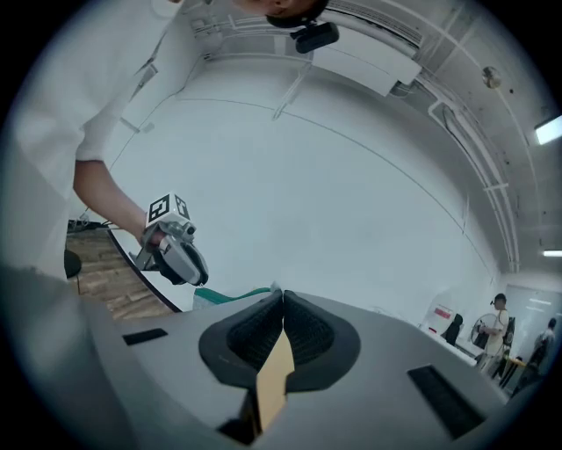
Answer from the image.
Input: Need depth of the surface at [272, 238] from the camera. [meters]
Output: 0.957 m.
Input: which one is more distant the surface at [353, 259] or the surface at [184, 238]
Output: The surface at [353, 259].
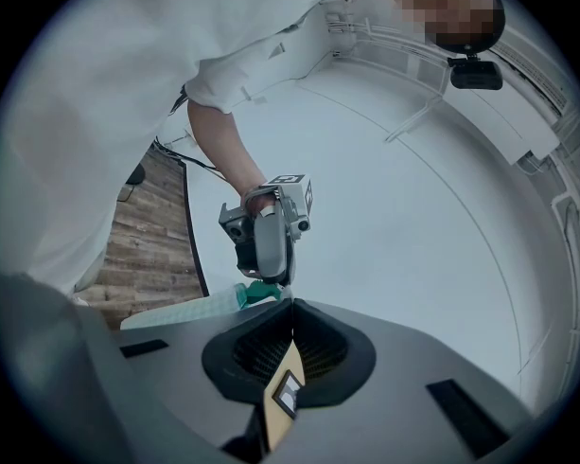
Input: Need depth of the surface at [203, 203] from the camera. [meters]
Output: 1.454 m.
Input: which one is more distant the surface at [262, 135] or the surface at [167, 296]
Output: The surface at [262, 135].
